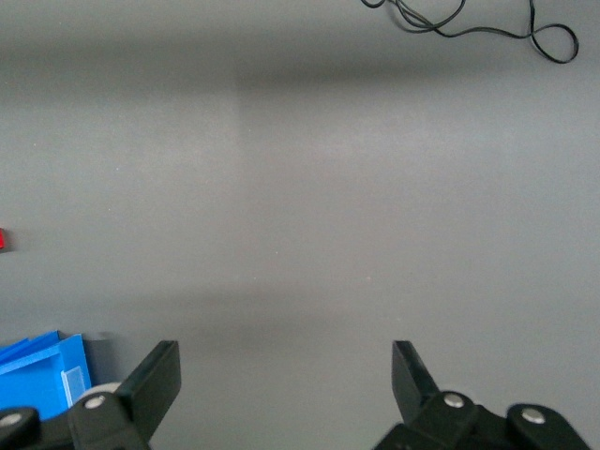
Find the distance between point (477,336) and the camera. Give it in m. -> around 0.599 meters
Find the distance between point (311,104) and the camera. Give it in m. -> around 0.577 meters
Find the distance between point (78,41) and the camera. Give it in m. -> around 0.587 meters
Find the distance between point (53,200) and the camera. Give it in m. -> around 0.621 meters
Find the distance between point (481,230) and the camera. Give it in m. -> around 0.581 meters
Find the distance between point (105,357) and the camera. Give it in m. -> around 0.641 meters
